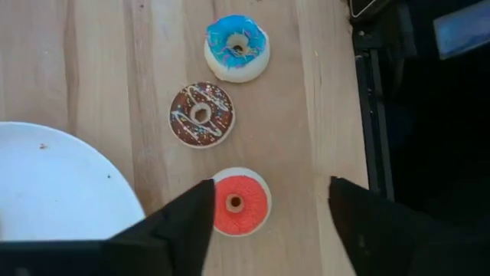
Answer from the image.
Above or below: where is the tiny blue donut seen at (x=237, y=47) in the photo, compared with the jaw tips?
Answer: In the photo, the tiny blue donut seen at (x=237, y=47) is above the jaw tips.
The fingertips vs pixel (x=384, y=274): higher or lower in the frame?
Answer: The fingertips are higher in the frame.
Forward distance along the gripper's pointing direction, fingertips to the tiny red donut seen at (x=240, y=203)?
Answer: It's 5.3 cm.
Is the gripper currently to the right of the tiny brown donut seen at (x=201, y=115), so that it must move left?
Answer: yes
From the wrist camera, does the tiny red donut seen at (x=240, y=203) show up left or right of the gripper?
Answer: Left.
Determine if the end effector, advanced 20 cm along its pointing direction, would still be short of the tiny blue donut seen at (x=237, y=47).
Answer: no
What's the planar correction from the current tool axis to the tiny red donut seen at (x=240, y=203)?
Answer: It's 1.5 cm to the left and 4.7 cm down.
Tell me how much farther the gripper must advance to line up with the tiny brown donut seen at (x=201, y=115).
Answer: About 8.1 cm, forward only.
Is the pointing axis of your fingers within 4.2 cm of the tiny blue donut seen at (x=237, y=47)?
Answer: no
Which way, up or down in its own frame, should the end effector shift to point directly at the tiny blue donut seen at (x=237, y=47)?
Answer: Move up.
